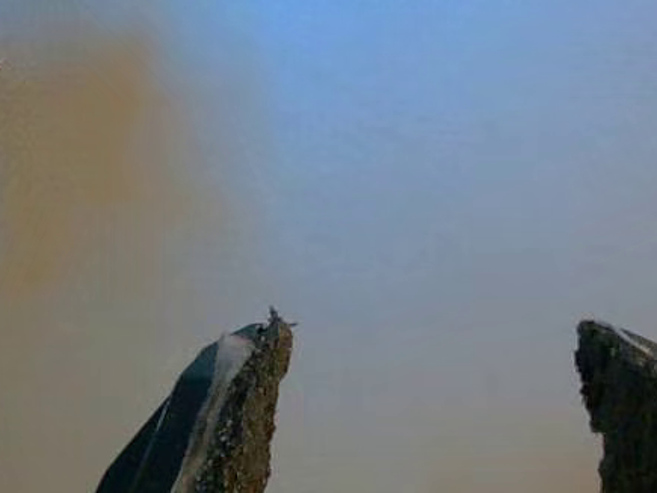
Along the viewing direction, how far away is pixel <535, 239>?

Approx. 0.292 meters.

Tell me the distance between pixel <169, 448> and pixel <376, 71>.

Approx. 0.218 meters.

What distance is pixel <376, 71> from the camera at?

Approx. 0.266 meters.

